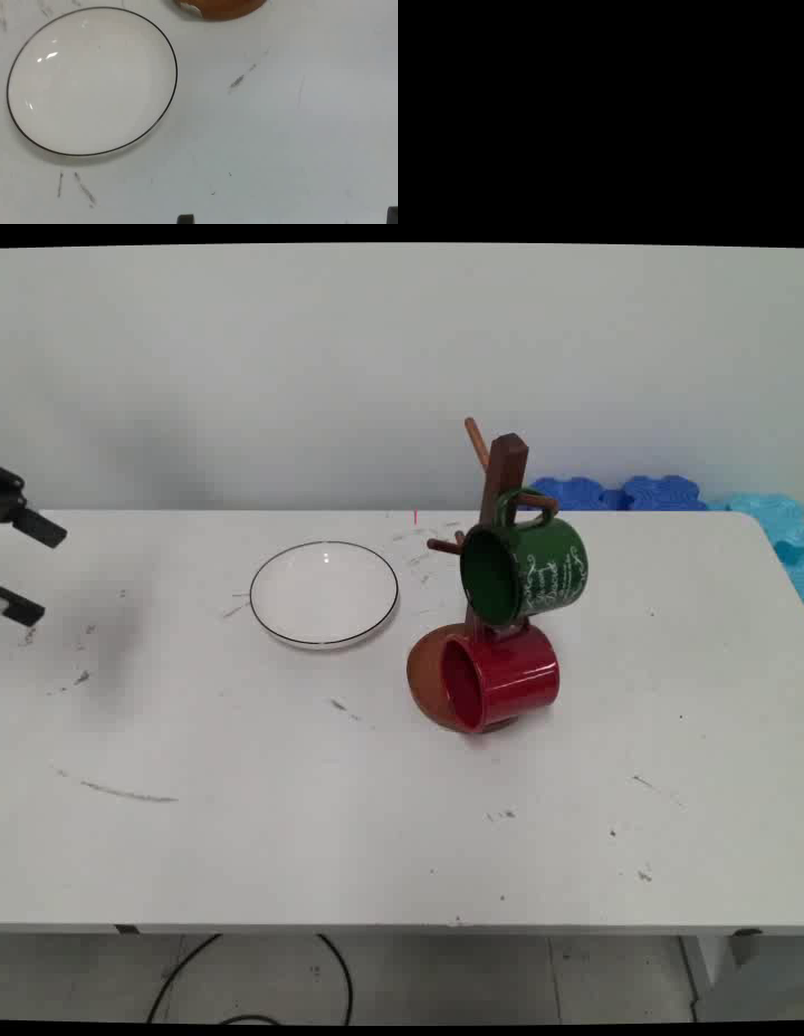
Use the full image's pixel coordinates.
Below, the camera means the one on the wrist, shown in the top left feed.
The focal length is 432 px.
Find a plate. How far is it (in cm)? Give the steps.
Location: (92, 80)
Opposite edges: (7, 98), (176, 64)
Size in the image = sqrt((176 - 7)^2 + (98 - 64)^2) = 172 px
Physical size ≈ 18.1 cm
Distance from the camera = focal length * physical size / size in the image = 432 * 18.1 / 172 = 45.5 cm
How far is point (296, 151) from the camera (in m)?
0.444
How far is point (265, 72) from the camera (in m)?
0.477
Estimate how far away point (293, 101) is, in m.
0.464
